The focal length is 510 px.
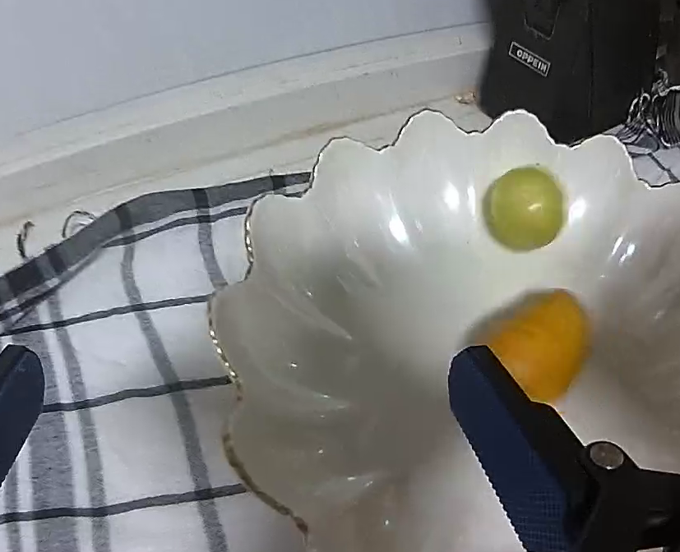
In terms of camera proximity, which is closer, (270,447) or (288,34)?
(270,447)

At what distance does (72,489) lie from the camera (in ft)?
0.701

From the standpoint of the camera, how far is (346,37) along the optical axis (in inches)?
14.40

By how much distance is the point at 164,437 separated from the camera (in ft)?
0.780

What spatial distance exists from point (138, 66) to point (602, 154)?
31.8 cm

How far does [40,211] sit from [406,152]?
27.4 cm

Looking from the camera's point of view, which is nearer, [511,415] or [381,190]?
[511,415]

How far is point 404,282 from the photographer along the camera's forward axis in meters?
0.291

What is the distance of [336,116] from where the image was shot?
1.300ft

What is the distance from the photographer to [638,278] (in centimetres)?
27.4

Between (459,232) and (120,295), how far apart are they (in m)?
0.212

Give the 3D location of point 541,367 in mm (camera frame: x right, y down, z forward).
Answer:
(96, 45, 224)

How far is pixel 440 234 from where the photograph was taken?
11.84 inches

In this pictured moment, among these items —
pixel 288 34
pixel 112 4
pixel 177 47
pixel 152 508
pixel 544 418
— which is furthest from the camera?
pixel 288 34

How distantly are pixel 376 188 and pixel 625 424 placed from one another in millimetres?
196

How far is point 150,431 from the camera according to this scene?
0.782 ft

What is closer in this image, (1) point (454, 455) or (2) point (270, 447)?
(2) point (270, 447)

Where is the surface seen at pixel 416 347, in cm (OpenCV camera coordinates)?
(4.2, 3.9, 27.2)

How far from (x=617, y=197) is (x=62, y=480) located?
1.158 feet

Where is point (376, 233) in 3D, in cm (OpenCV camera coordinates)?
(2.1, -2.4, 28.9)

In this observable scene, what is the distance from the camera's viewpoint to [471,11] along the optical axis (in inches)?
15.54

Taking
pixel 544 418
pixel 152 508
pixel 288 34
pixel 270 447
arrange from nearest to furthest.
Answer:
pixel 544 418
pixel 270 447
pixel 152 508
pixel 288 34

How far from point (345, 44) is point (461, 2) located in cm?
11.7
